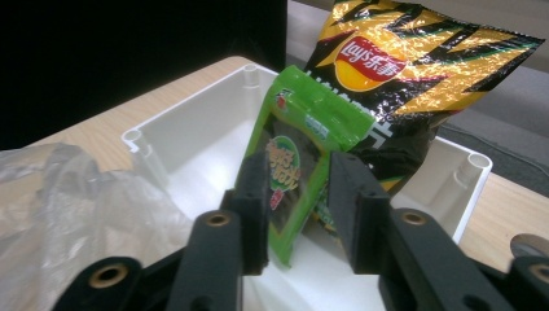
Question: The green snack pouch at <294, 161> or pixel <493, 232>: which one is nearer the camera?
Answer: The green snack pouch at <294, 161>.

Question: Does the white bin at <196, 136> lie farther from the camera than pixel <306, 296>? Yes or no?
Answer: Yes.

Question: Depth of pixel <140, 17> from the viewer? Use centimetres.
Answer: 110 centimetres.

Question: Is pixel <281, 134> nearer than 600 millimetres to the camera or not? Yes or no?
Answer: Yes.

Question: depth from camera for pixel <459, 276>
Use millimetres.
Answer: 50 millimetres.

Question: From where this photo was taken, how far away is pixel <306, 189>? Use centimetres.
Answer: 22 centimetres.

